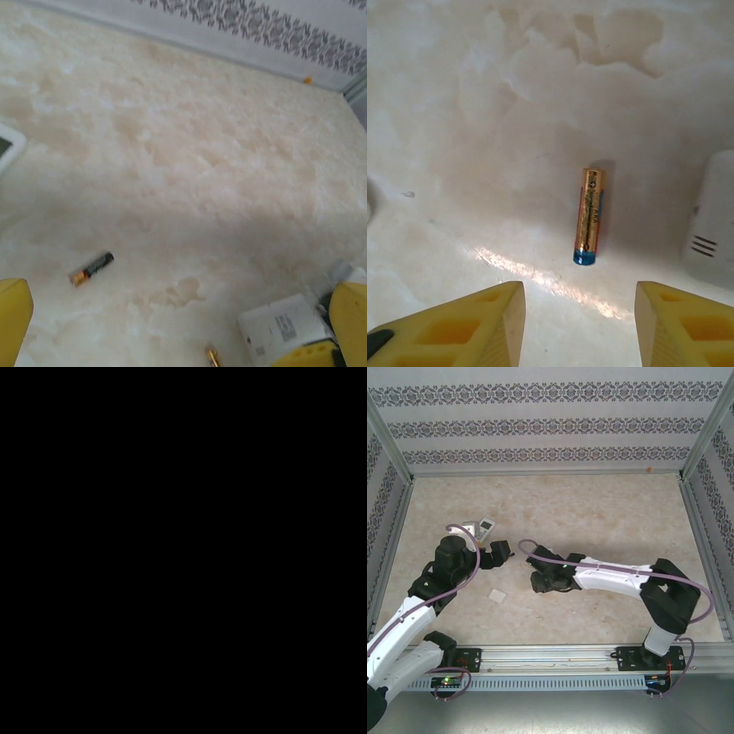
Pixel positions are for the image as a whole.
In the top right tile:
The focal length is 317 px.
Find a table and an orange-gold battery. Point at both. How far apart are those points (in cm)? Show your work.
Table: pixel (441, 78), depth ≈ 15.6 cm
Orange-gold battery: pixel (590, 216), depth ≈ 13.8 cm
Offset in the image plane ≈ 9.9 cm
Depth offset = 15.6 - 13.8 = 1.8 cm
Distance = √(offset in the image plane² + depth offset²) = √(9.9² + 1.8²) = 10.1 cm
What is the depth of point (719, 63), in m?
0.130
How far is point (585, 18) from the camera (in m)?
0.140
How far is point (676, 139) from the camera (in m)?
0.135
